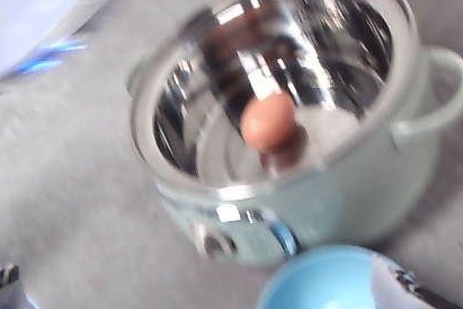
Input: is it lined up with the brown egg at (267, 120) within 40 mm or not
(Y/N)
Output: N
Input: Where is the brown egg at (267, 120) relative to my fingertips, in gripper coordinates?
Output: 57 mm to the right / 37 mm down / 314 mm forward
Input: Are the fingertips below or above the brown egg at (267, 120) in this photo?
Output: below
